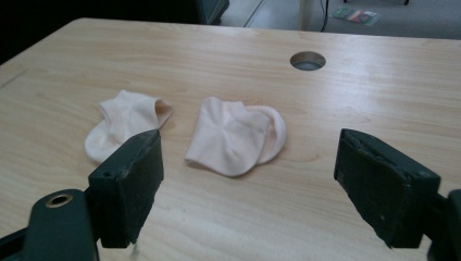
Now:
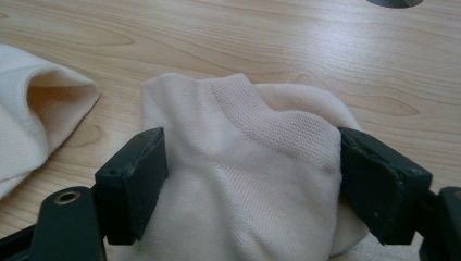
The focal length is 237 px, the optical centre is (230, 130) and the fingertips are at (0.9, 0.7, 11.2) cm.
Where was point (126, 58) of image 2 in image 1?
[183, 97]
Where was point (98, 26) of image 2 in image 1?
[170, 84]
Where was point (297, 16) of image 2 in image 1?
[260, 76]
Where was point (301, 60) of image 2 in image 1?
[261, 94]
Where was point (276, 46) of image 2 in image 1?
[250, 89]
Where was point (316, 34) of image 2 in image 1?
[269, 83]
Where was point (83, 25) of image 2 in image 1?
[163, 84]
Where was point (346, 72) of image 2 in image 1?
[279, 98]
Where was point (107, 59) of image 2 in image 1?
[174, 97]
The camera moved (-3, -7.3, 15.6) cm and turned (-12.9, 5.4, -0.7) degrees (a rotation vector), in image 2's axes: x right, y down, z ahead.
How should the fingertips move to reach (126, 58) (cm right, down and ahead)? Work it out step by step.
In image 1: (183, 97)
Lens distortion: small
Corrected for the turn = (183, 97) rotated by (12.9, -5.4, 0.7) degrees = (156, 37)
Parallax in x = 156 - 126 = 30 px
Pixels from centre = 156 - 230 = -74 px
Depth = (focal length · move right - pixels from centre · move ahead) / parallax = (237 · (-3) - (-74) · 15.6) / 30 = (-711 - (-1154.4)) / 30 = 443.4 / 30 = 14.8 cm
Right of the camera = (x - centre x) · depth / focal length = (126 - 230) · 14.8 / 237 = -6.5 cm
Down from the camera = (y - centre y) · depth / focal length = (58 - 130) · 14.8 / 237 = -4.5 cm
From the fingertips = (right, down, depth) - fingertips = (-6.5, -4.5, 14.8) - (0.9, 0.7, 11.2) = (-7.4, -5.2, 3.6) cm
If I closed now, would that point be between the fingertips? no
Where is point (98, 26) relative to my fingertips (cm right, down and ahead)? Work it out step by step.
In image 1: (170, 84)
Lens distortion: small
Corrected for the turn = (170, 84) rotated by (12.9, -5.4, 0.7) degrees = (141, 22)
Parallax in x = 141 - 98 = 43 px
Pixels from centre = 141 - 230 = -89 px
Depth = (focal length · move right - pixels from centre · move ahead) / parallax = (237 · (-3) - (-89) · 15.6) / 43 = (-711 - (-1388.4)) / 43 = 677.4 / 43 = 15.8 cm
Right of the camera = (x - centre x) · depth / focal length = (98 - 230) · 15.8 / 237 = -8.8 cm
Down from the camera = (y - centre y) · depth / focal length = (26 - 130) · 15.8 / 237 = -6.9 cm
From the fingertips = (right, down, depth) - fingertips = (-8.8, -6.9, 15.8) - (0.9, 0.7, 11.2) = (-9.7, -7.6, 4.6) cm
If I closed now, would that point be between the fingertips? no
